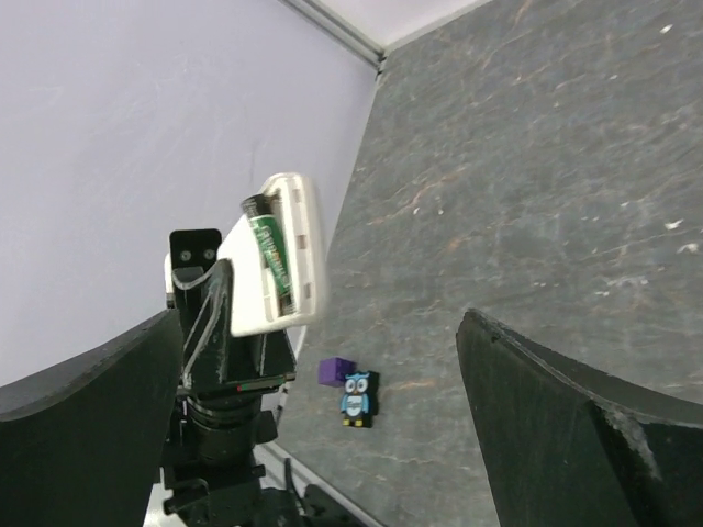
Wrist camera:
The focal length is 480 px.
Prompt: How much left-right adjustment before the fingers are lined up with the green-labelled battery located at (257, 209)? Give it in cm. Tell me briefly.
Response: From here, 2.4 centimetres left.

Prompt: How far is the green-labelled battery located at (257, 209) beyond where the jaws currently end, along the gripper axis? Give it in cm. Tell me briefly.
Response: Close to 4.7 centimetres.

